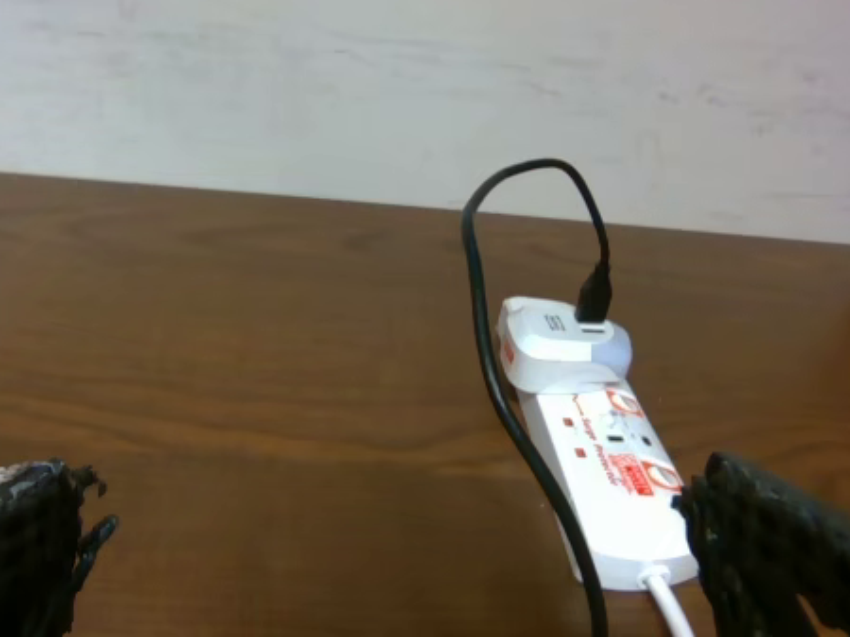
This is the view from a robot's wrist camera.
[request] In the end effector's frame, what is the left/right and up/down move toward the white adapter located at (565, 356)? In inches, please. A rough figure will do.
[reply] The in-plane displacement from the gripper axis to the white adapter located at (565, 356) amounts to 4 inches right and 4 inches down.
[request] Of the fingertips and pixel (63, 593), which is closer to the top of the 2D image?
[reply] The fingertips are nearer the top of the 2D image than pixel (63, 593).
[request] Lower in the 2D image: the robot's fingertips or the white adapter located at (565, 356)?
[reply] The robot's fingertips are lower in the 2D image.
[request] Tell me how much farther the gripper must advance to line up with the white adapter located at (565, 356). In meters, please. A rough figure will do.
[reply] The white adapter located at (565, 356) is 0.22 meters ahead.
